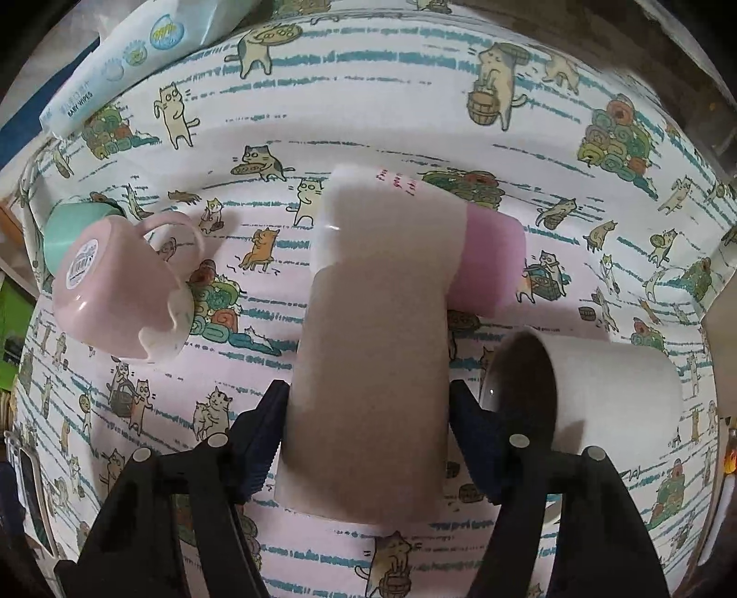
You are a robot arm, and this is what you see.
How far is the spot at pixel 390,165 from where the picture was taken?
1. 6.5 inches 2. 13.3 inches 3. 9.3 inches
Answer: 1.
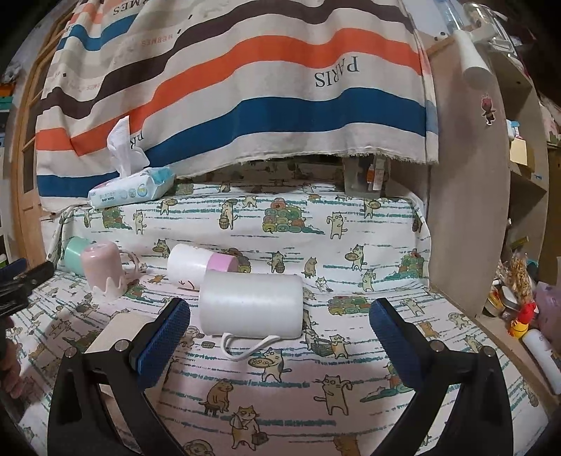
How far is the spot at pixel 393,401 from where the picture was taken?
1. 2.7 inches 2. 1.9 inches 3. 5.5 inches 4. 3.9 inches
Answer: 3.
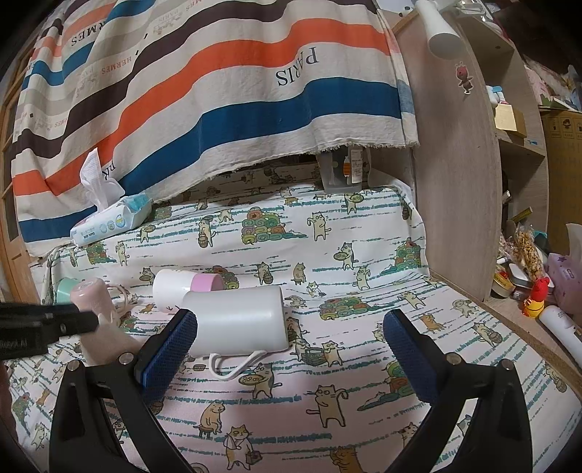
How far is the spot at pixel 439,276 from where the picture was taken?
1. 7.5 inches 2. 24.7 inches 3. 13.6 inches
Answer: 3.
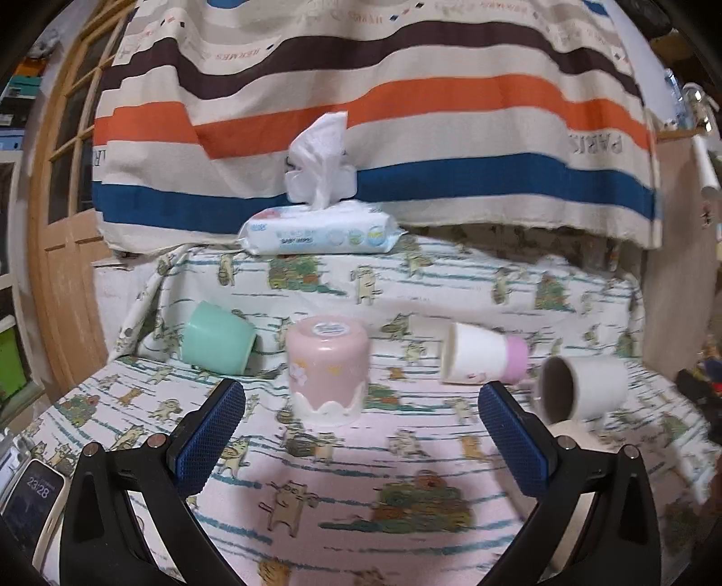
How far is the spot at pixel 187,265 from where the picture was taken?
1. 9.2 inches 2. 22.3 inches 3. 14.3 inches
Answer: 3.
